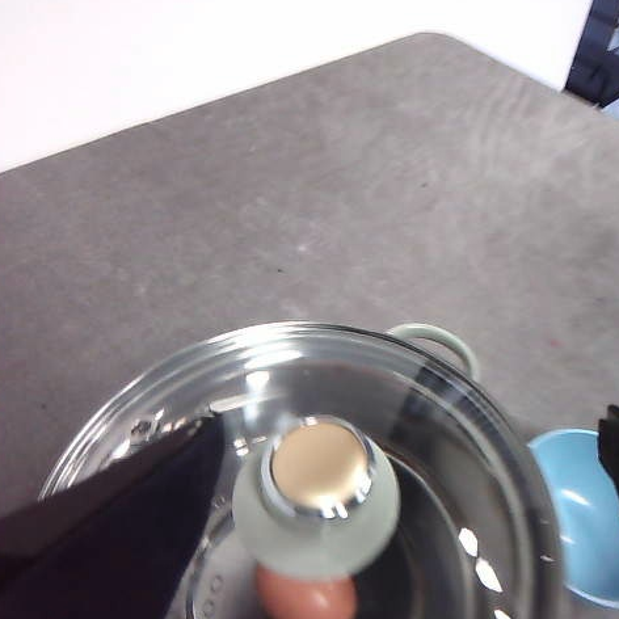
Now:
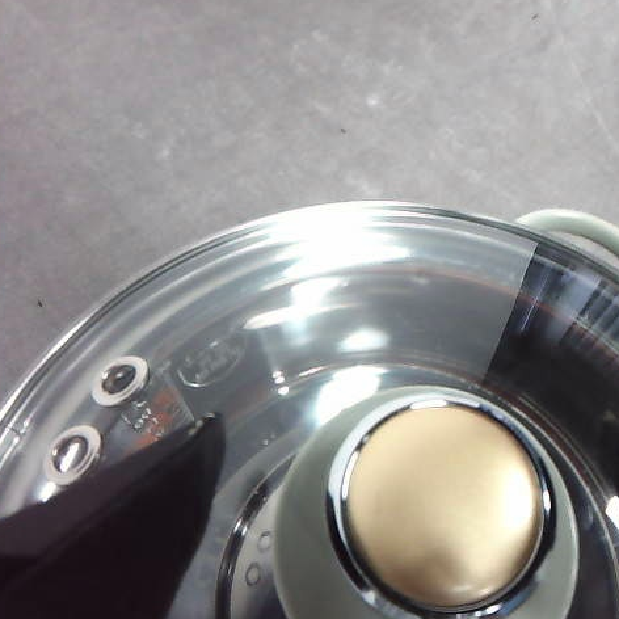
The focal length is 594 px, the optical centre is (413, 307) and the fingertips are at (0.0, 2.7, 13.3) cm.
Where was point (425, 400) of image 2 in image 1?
[314, 421]
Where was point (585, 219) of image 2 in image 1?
[431, 329]
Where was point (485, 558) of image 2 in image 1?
[337, 485]
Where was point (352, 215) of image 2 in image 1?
[282, 331]
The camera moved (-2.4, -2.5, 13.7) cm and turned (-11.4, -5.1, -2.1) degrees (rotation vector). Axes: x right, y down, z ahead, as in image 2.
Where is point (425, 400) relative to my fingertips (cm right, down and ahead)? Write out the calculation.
Same point in image 1: (314, 421)
Lens distortion: small
With the camera's turn undone = (314, 421) rotated by (11.4, 5.1, 2.1) degrees = (367, 298)
Disparity in y = 298 - 400 = -102 px
Pixels from centre = 298 - 307 = -9 px
Depth = (focal length * move down - pixels from centre * move ahead) / disparity = (594 * (-2.5) - (-9) * 13.7) / (-102) = (-1485 - (-123.3)) / (-102) = -1361.7 / (-102) = 13.3 cm
Right of the camera = (x - centre x) * depth / focal length = (425 - 413) * 13.3 / 594 = 0.3 cm
Down from the camera = (y - centre y) * depth / focal length = (400 - 307) * 13.3 / 594 = 2.1 cm
From the fingertips = (right, down, depth) - fingertips = (0.3, 2.1, 13.3) - (0.0, 2.7, 13.3) = (0.3, -0.6, 0.0) cm
If I closed now, would that point be between the fingertips? yes
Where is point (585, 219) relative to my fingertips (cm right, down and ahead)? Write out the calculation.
Same point in image 1: (431, 329)
Lens distortion: small
With the camera's turn undone = (431, 329) rotated by (11.4, 5.1, 2.1) degrees = (486, 211)
Disparity in x = 486 - 585 = -99 px
Pixels from centre = 486 - 413 = 73 px
Depth = (focal length * move right - pixels from centre * move ahead) / disparity = (594 * (-2.4) - 73 * 13.7) / (-99) = (-1425.6 - 1000.1) / (-99) = -2425.7 / (-99) = 24.5 cm
Right of the camera = (x - centre x) * depth / focal length = (585 - 413) * 24.5 / 594 = 7.1 cm
Down from the camera = (y - centre y) * depth / focal length = (219 - 307) * 24.5 / 594 = -3.6 cm
From the fingertips = (right, down, depth) - fingertips = (7.1, -3.6, 24.5) - (0.0, 2.7, 13.3) = (7.1, -6.3, 11.2) cm
If I closed now, would that point be between the fingertips? no
